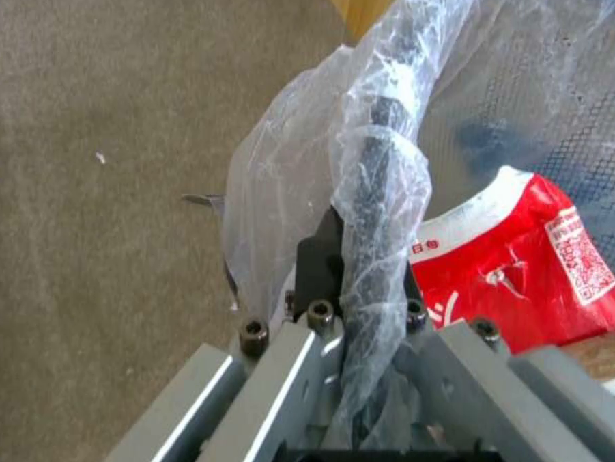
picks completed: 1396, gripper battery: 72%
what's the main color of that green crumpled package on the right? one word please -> red
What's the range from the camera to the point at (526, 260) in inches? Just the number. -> 6.7
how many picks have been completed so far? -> 1396 picks
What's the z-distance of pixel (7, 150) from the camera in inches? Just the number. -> 16.7
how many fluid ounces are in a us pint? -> 16 fluid ounces
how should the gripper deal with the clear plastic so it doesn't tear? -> pinch it gently, pull slowly
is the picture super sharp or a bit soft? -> a bit soft and grainy
